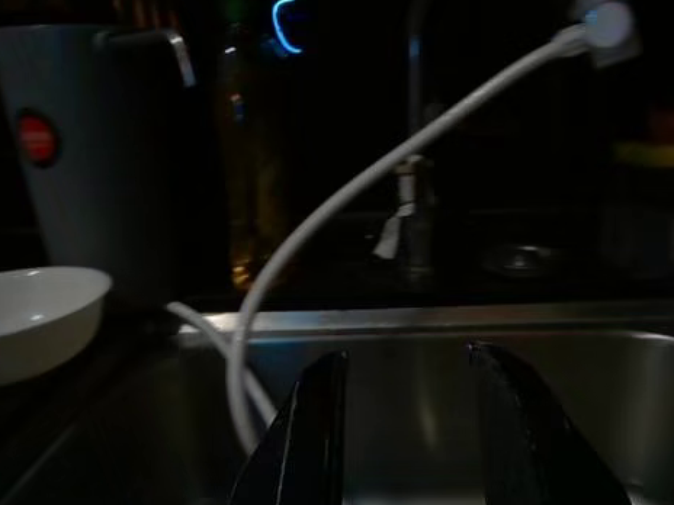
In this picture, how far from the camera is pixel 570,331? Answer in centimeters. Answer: around 48.8 centimetres
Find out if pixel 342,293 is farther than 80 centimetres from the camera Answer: no
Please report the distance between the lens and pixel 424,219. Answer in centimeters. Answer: around 51.7 centimetres
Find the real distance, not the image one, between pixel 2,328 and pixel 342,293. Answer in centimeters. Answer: around 28.5 centimetres
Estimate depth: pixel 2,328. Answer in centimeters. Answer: around 48.1 centimetres
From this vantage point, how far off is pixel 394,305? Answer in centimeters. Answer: around 53.0 centimetres
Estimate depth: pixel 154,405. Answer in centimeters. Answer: around 49.5 centimetres
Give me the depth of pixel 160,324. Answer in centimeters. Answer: around 55.0 centimetres
